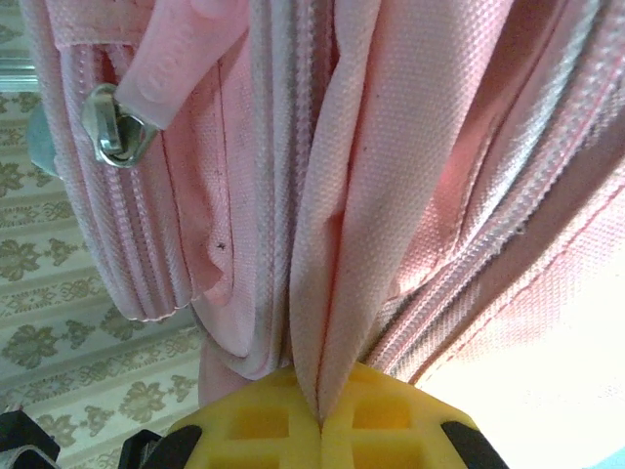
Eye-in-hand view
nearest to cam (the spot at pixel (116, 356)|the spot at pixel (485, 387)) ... the spot at pixel (485, 387)
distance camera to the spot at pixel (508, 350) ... 0.09 meters
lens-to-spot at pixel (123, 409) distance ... 0.63 meters
